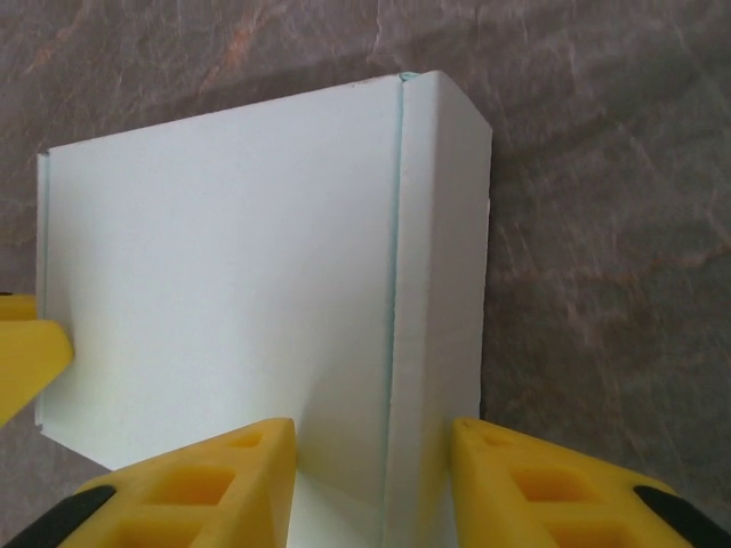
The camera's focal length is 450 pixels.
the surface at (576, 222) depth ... 10.5 cm
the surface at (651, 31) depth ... 9.7 cm
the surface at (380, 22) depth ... 13.4 cm
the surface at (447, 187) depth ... 8.8 cm
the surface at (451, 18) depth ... 12.2 cm
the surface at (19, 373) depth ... 12.9 cm
